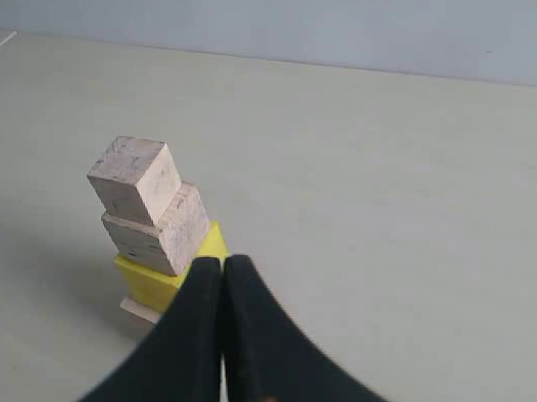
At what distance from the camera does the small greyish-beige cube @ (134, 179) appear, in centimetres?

31.0 centimetres.

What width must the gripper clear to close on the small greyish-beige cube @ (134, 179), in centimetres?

5.3 centimetres.

